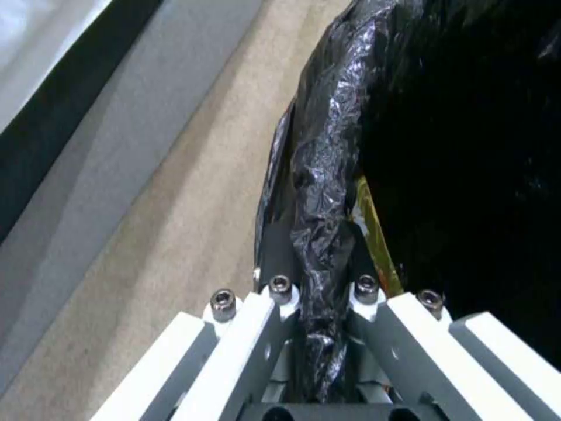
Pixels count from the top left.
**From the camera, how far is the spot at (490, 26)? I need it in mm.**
about 157 mm

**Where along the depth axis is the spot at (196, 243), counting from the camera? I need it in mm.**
about 497 mm

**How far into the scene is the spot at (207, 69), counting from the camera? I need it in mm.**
about 597 mm

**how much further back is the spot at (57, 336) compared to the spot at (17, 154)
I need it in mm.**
about 170 mm

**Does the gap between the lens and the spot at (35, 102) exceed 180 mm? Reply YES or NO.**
YES

